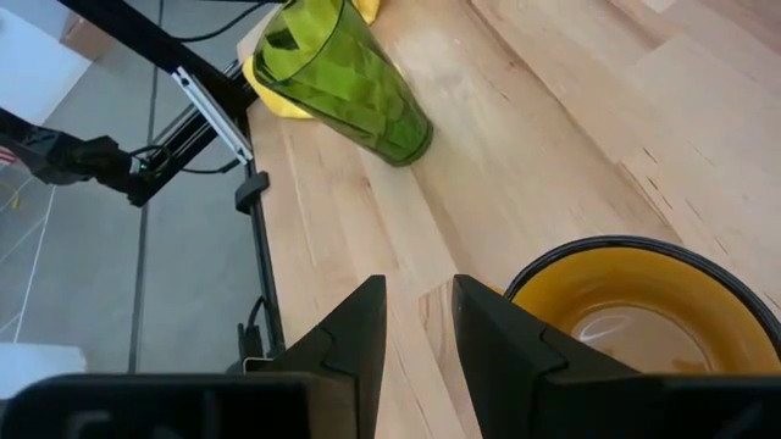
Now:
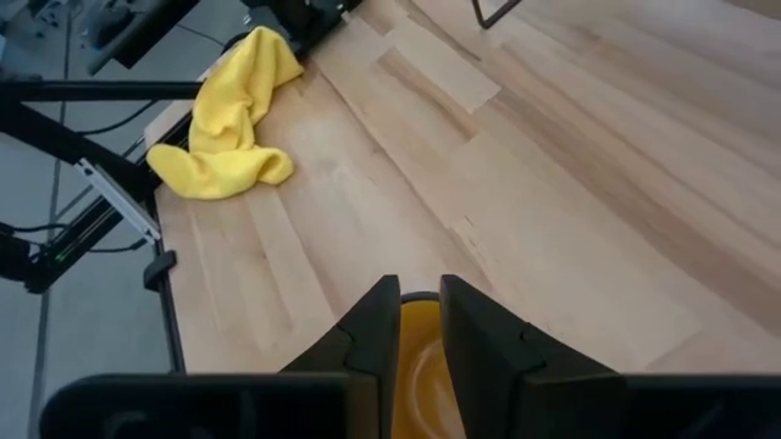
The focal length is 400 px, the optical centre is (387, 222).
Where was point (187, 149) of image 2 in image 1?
hidden
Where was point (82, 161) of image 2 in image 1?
[179, 70]
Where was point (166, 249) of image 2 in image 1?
[258, 170]
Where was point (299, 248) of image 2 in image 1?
[409, 176]
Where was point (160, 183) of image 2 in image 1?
[255, 99]
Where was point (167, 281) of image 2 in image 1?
[259, 204]
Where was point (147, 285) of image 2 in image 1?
[238, 207]
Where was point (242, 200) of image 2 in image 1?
hidden
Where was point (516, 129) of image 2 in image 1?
[738, 29]
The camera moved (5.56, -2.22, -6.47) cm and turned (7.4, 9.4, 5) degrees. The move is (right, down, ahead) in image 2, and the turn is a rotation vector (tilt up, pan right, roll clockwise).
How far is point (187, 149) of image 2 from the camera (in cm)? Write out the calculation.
In image 1: hidden, so can't triangulate
Depth by eye ≈ 62.9 cm
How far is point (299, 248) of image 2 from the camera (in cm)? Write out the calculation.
In image 1: (409, 176)
Lens distortion: small
Corrected for the turn = (409, 176) rotated by (-7.4, -9.4, -5) degrees = (341, 229)
Shift in x = 341 - 299 = 42 px
Pixels from centre = 341 - 387 = -46 px
Depth = (focal length * move right - pixels from centre * move ahead) / shift = (400 * 5.56 - (-46) * (-6.47)) / 42 = (2224 - 297.62) / 42 = 1926.38 / 42 = 45.9 cm
